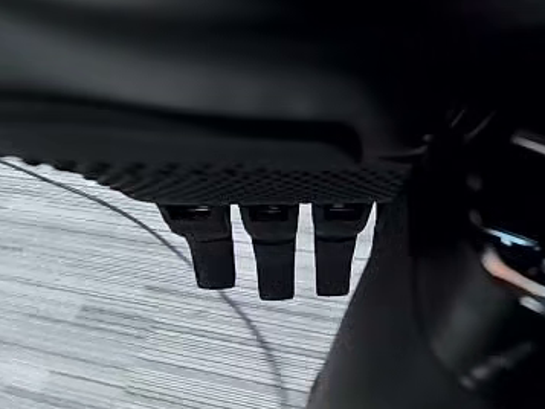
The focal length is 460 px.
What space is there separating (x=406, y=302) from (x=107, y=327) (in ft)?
2.53

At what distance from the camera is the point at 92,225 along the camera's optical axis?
851 millimetres

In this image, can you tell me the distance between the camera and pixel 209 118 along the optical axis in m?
0.06

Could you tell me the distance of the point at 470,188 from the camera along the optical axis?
6.1 cm

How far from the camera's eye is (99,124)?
0.215ft

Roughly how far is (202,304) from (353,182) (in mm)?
680

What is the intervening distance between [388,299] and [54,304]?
0.84 meters

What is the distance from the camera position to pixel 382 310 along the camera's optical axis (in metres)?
0.07

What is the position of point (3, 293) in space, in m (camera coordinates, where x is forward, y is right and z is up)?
(0.847, -0.458, -0.157)

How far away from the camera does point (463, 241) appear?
61 millimetres

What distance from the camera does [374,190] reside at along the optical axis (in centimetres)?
8.3

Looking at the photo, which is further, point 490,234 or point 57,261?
point 57,261

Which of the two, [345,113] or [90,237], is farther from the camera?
[90,237]

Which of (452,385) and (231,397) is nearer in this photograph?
(452,385)

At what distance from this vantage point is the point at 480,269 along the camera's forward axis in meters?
0.06

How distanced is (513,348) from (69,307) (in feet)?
2.76

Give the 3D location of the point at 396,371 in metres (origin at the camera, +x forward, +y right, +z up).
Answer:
(0.071, 0.020, -0.027)

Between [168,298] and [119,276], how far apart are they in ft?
0.33

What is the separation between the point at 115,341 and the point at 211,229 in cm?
68.5

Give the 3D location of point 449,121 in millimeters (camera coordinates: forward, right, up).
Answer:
(60, 23, 11)

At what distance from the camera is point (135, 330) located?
2.443 feet
